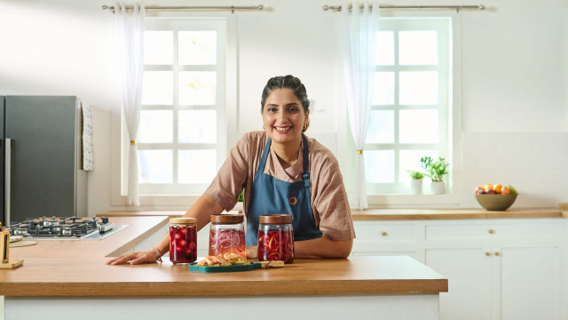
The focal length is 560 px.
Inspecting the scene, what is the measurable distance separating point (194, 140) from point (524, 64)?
9.33 feet

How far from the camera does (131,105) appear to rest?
4.52 metres

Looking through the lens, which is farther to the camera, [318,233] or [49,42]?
[49,42]

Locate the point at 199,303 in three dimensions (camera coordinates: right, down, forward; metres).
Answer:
(-0.22, 0.37, 1.45)

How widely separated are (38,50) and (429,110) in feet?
10.8

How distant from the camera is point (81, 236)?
2.52m

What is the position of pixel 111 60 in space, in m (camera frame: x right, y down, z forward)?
(-1.41, -0.82, 4.62)

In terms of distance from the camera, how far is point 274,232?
1.68 m

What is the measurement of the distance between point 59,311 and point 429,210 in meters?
3.49

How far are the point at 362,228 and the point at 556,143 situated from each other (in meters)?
1.94

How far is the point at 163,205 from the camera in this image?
15.1 ft

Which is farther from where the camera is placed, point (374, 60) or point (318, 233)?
point (374, 60)

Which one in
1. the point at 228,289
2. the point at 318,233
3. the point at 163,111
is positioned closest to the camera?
the point at 228,289

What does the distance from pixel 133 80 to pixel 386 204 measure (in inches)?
90.1

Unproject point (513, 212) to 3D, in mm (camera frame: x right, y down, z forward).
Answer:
(1704, 386, 4195)

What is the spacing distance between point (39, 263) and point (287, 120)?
3.06 feet

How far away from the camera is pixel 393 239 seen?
4078 mm

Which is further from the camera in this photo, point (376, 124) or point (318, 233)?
point (376, 124)

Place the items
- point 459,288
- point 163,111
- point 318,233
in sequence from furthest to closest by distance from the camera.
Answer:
point 163,111
point 459,288
point 318,233

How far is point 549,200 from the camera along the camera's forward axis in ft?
15.5

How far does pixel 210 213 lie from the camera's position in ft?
6.93

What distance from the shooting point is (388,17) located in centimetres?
467

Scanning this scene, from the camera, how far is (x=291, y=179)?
82.8 inches
